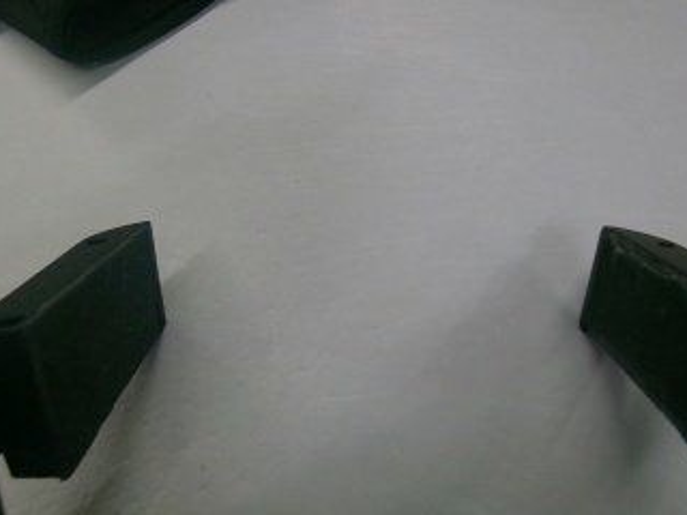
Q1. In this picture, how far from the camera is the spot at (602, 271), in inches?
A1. Maybe 3.2 in.

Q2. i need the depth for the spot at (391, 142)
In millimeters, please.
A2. Somewhere near 119 mm.

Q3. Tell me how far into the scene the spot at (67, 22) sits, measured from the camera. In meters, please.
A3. 0.116 m, roughly.

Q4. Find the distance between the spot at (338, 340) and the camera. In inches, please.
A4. The camera is 3.8 in from the spot at (338, 340).

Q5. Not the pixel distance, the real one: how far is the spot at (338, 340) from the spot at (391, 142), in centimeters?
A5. Around 5.3 cm, point to point.

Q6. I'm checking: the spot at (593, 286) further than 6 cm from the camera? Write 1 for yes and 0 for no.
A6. 1

